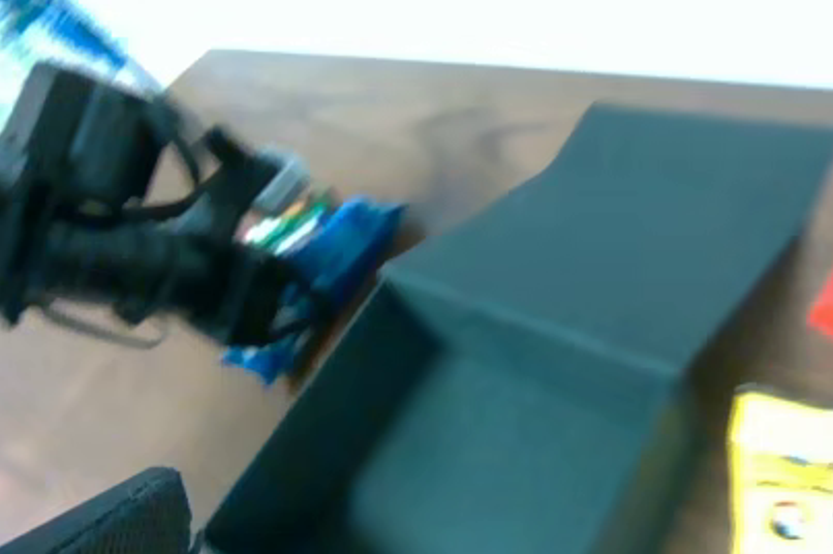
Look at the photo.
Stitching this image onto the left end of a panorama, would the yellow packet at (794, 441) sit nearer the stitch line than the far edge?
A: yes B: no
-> A: yes
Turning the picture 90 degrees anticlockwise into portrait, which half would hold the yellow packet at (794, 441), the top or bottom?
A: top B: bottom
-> A: top
